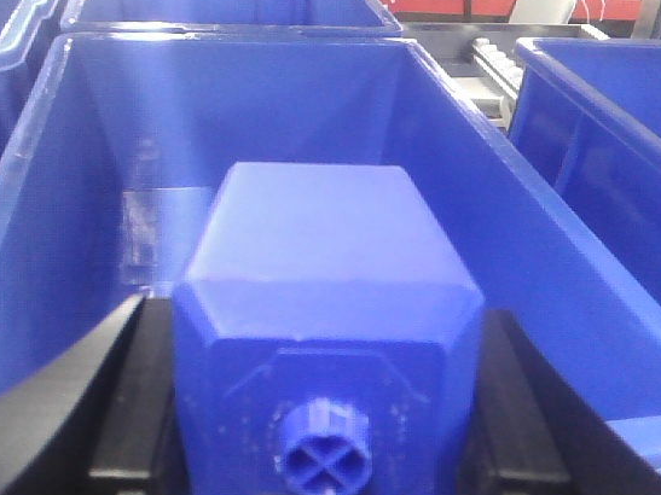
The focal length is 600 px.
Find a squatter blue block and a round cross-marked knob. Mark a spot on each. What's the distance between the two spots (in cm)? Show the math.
Squatter blue block: pixel (329, 302), depth ≈ 7.9 cm
Round cross-marked knob: pixel (325, 466), depth ≈ 8.0 cm
Offset across the image ≈ 2.2 cm
Depth offset = 8.0 − 7.9 = 0.1 cm
Total distance = √(offset across the image² + depth offset²) = √(2.2² + 0.1²) = 2.2 cm
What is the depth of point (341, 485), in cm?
8.1
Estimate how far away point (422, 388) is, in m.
0.077
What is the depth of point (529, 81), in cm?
61.5
